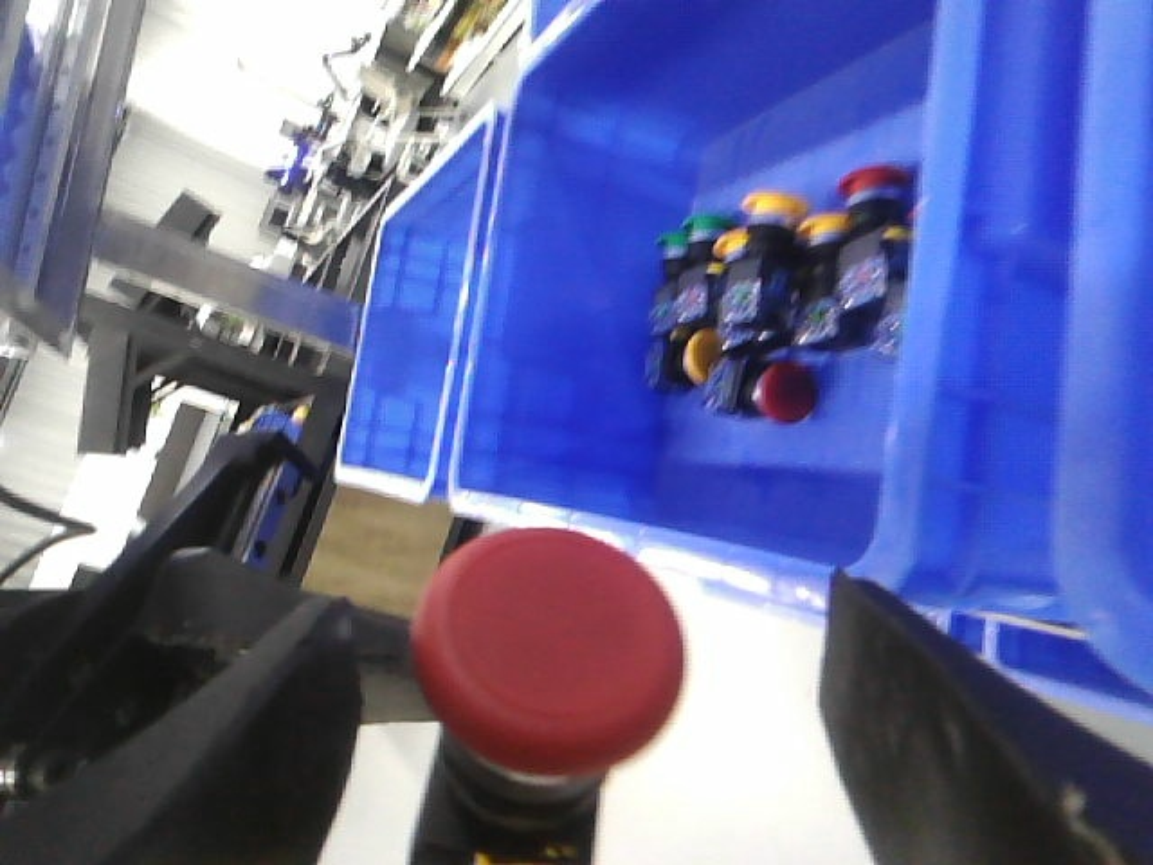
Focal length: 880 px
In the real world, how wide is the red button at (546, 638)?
Approx. 1.4 inches.
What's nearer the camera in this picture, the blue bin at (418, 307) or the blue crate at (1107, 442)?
The blue crate.
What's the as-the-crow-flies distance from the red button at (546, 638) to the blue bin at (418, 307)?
Approx. 36.9 inches.
